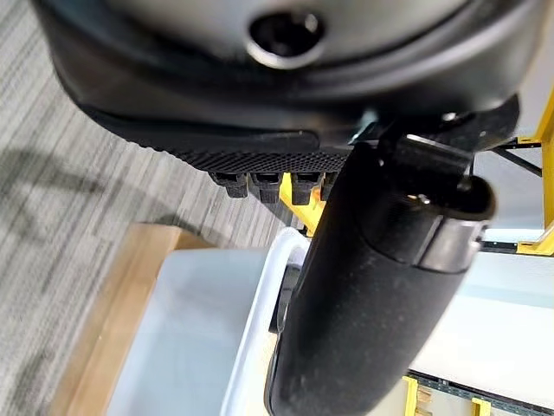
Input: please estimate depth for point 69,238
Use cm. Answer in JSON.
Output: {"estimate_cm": 54.3}
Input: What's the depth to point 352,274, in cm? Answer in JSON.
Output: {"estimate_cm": 6.3}
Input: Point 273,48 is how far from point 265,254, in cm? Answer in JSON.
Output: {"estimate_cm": 34.9}
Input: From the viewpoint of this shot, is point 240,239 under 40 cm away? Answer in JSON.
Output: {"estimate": false}
